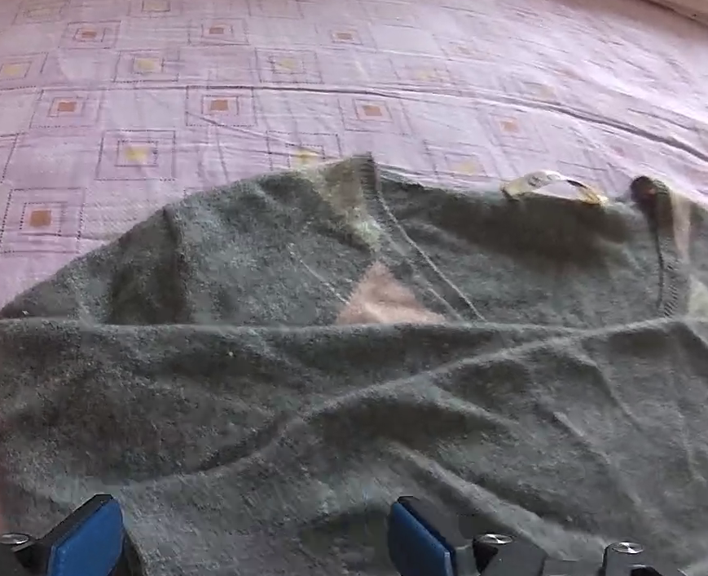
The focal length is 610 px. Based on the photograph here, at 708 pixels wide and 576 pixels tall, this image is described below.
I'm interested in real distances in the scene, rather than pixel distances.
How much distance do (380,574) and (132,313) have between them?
129 mm

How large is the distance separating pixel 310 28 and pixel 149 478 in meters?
0.32

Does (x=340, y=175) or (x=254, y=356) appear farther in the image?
(x=340, y=175)

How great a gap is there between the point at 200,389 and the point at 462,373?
9.5 centimetres

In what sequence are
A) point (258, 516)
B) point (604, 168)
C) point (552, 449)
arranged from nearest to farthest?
point (258, 516), point (552, 449), point (604, 168)

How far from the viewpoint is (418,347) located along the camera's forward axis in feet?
0.75

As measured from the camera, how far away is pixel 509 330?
243 millimetres

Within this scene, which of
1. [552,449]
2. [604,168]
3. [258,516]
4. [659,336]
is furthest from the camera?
[604,168]

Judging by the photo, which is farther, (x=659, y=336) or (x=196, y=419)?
(x=659, y=336)

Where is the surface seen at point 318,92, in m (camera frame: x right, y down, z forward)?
(-0.018, -0.112, 0.337)

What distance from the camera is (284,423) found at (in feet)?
0.66

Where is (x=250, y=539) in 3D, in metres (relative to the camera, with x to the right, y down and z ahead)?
(-0.030, 0.076, 0.171)

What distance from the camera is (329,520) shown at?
0.18m

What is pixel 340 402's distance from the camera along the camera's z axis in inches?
8.06

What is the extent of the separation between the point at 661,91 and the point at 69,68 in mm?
453

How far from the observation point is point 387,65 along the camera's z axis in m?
0.37

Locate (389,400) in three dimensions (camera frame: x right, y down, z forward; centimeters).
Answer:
(1.2, 3.8, 20.7)

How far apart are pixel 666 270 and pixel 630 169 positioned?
0.294 ft

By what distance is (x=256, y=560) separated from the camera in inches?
6.59

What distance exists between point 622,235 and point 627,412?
11.5 cm

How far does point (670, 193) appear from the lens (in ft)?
1.08

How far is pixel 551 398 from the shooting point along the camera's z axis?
0.22m

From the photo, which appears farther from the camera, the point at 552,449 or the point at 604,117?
the point at 604,117
